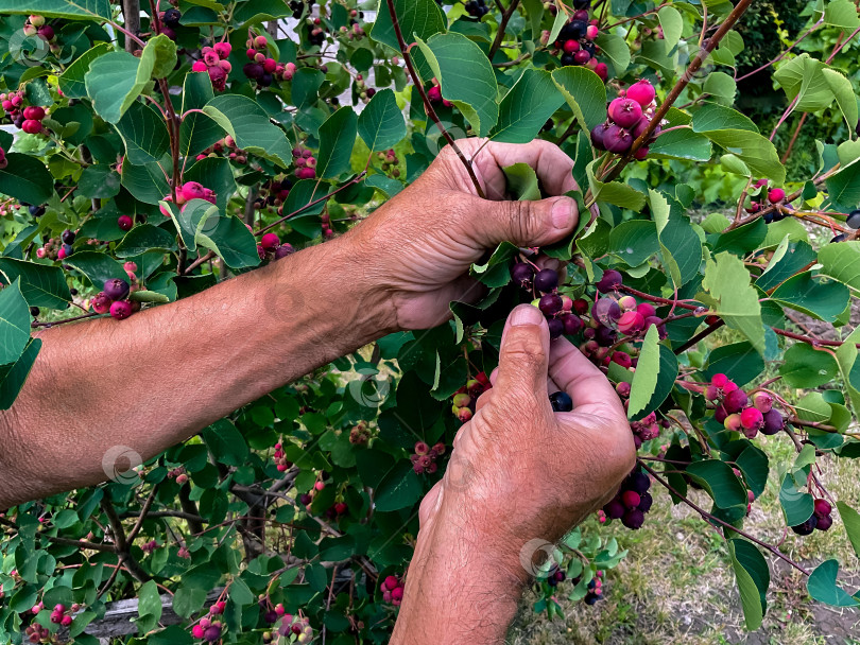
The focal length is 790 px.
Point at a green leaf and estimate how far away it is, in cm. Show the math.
Location: (464, 77)
Edges: (437, 34), (492, 127)
Apparent size = sqrt((492 - 437)^2 + (127 - 34)^2) = 108 px
True size ≈ 5.4 cm
Depth = focal length * true size / apparent size = 790 * 5.4 / 108 = 39.5 cm
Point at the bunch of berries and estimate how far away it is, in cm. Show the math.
Location: (628, 120)
Edges: (608, 151), (650, 83)
Apparent size = sqrt((650 - 608)^2 + (151 - 83)^2) = 80 px
True size ≈ 4.0 cm
Depth = focal length * true size / apparent size = 790 * 4.0 / 80 = 39.5 cm
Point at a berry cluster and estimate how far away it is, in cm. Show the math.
Location: (743, 408)
Edges: (706, 387), (779, 430)
Apparent size = sqrt((779 - 706)^2 + (430 - 387)^2) = 85 px
True size ≈ 4.8 cm
Depth = focal length * true size / apparent size = 790 * 4.8 / 85 = 44.6 cm
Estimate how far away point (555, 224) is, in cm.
44.7
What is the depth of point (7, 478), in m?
0.59
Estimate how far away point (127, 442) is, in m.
0.58
